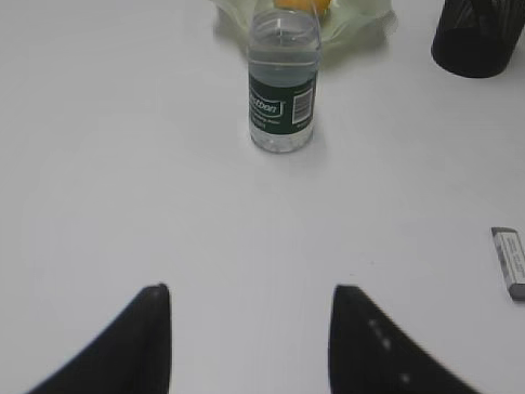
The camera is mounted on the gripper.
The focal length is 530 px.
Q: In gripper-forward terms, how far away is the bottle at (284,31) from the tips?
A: The bottle at (284,31) is 314 mm ahead.
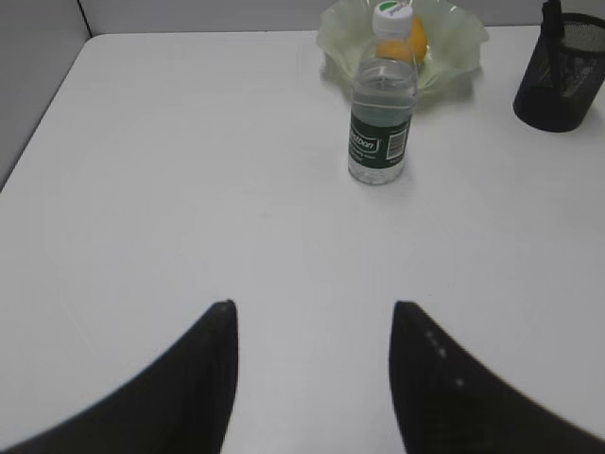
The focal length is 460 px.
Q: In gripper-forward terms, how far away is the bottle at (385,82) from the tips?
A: The bottle at (385,82) is 315 mm ahead.
